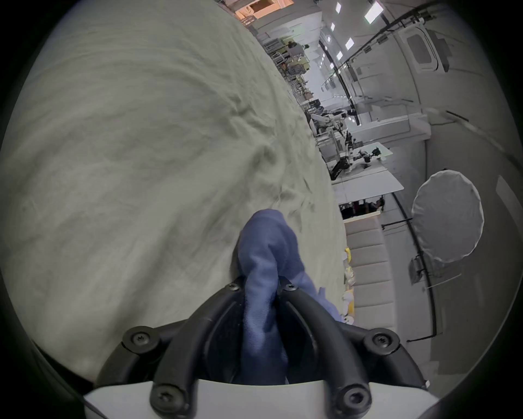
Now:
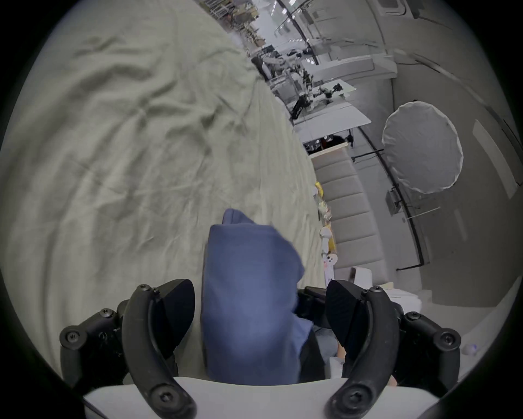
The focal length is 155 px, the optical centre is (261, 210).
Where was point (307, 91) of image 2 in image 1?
[348, 153]
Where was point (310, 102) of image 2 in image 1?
[349, 165]
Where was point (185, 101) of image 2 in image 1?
[290, 189]
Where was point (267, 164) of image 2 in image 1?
[321, 236]
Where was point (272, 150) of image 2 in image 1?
[324, 222]
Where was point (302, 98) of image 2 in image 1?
[343, 160]
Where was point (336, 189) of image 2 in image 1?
[363, 257]
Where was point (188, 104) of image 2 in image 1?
[291, 191]
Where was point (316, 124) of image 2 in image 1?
[352, 186]
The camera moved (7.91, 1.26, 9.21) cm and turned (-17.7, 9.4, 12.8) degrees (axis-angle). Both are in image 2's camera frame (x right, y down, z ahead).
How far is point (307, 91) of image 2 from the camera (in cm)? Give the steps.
In image 1: (348, 153)
Lens distortion: too large to triangulate
Depth ~ 210.1 cm
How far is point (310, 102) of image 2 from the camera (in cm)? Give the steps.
In image 1: (349, 165)
Lens distortion: too large to triangulate
Depth ~ 226.8 cm
